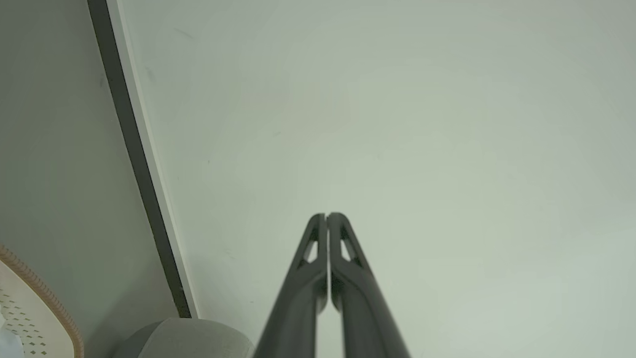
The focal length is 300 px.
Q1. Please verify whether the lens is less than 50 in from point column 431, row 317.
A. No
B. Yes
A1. B

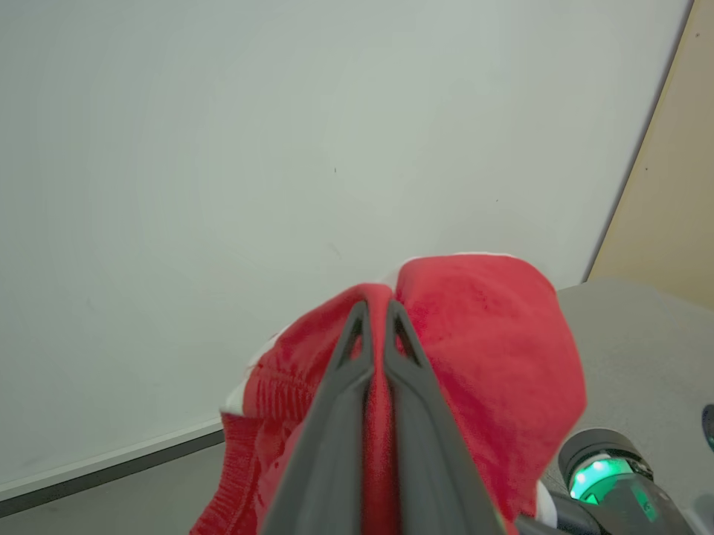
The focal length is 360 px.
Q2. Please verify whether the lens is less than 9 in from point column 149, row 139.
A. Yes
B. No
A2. B

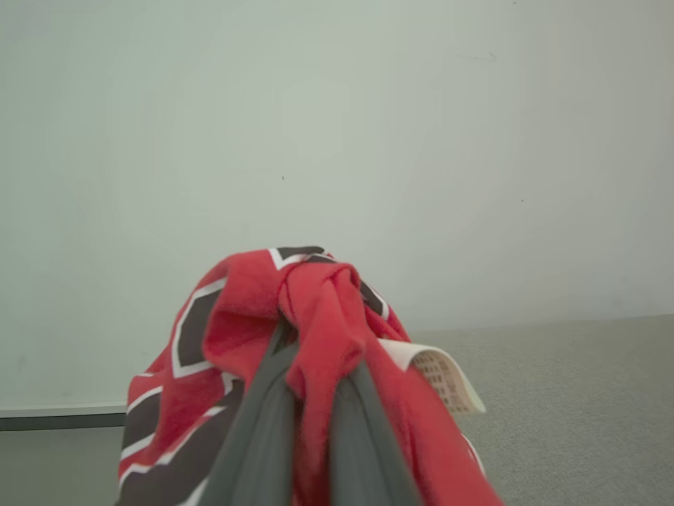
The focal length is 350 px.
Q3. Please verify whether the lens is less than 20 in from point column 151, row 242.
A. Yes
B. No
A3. B

